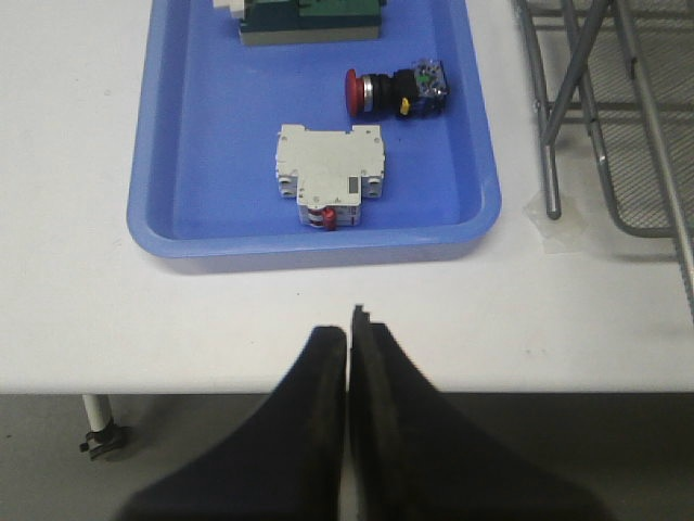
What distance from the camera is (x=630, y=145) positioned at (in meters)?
0.41

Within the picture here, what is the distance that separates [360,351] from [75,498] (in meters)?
1.19

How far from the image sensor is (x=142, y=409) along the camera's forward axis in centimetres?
111.2

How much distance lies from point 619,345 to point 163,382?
0.992 ft

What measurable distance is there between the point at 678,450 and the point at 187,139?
114.2 centimetres

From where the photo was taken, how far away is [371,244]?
0.35 metres

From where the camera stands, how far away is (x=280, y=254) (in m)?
0.38

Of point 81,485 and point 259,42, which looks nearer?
point 259,42

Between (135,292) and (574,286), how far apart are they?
1.001 feet

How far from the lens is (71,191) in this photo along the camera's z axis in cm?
40.1

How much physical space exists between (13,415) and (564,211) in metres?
1.16

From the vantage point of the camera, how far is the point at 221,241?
354mm

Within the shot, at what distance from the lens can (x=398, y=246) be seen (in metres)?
0.36

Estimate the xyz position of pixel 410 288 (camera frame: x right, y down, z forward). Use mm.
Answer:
(44, 35, 373)

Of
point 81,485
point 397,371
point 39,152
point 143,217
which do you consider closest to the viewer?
point 397,371

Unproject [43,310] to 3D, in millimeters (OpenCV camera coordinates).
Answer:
(-207, 49, 367)

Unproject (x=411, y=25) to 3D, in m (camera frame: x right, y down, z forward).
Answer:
(0.054, -0.182, 0.459)

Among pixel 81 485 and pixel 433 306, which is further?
pixel 81 485

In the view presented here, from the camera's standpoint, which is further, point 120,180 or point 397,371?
point 120,180

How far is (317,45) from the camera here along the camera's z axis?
1.476 ft

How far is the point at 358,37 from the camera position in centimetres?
44.7

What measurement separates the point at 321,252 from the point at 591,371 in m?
0.20

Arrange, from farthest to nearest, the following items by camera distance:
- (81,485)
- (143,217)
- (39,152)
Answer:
(81,485), (39,152), (143,217)
